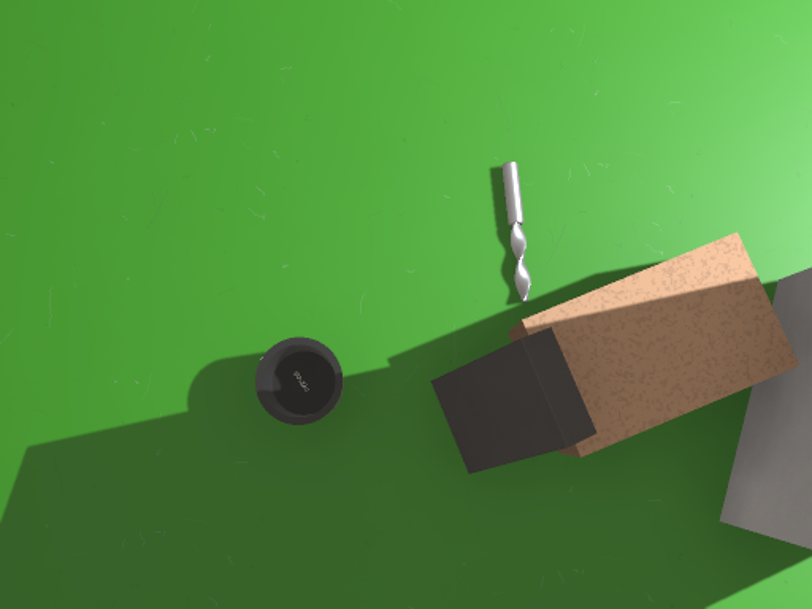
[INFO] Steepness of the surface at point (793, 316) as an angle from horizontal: 90 degrees
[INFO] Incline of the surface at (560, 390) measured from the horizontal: 30 degrees
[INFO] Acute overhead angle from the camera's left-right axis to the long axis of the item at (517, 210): 85 degrees
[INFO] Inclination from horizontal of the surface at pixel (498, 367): 60 degrees
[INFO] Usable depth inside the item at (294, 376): 0.021 m
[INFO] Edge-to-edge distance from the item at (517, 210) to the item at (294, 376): 0.088 m
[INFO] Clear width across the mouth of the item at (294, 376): 0.031 m
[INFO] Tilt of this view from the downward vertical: 8 degrees
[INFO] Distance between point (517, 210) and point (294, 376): 0.128 m
